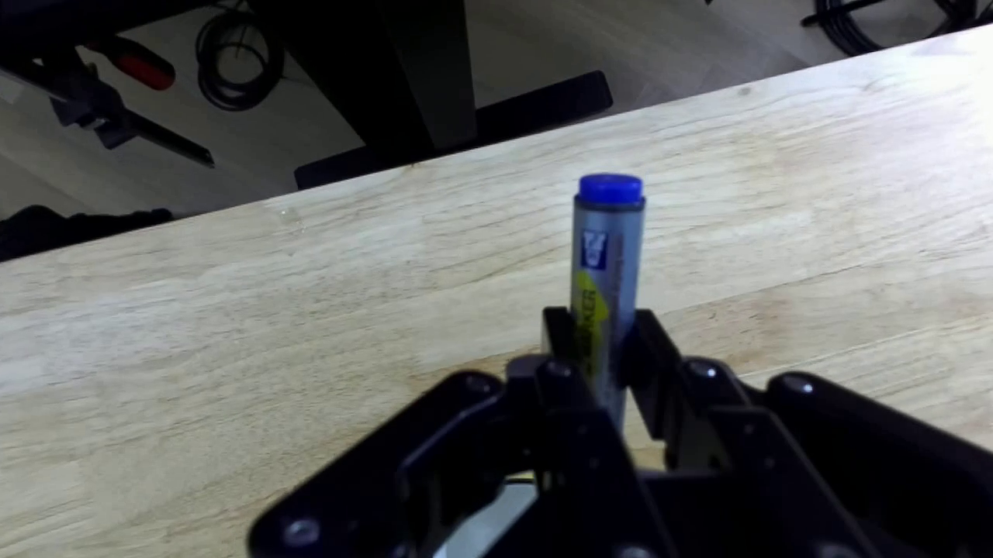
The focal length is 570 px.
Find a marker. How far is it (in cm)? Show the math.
Pixel: (608, 206)
Edges: (570, 298), (635, 302)
Size in pixels = √((635 − 570)² + (302 − 298)²) = 65 px
Actual size ≈ 1.8 cm
Distance from the camera = focal length × actual size ÷ size in pixels = 570 × 1.8 ÷ 65 = 15.8 cm
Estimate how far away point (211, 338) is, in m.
0.38
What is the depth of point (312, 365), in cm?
37.9
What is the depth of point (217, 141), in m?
1.11
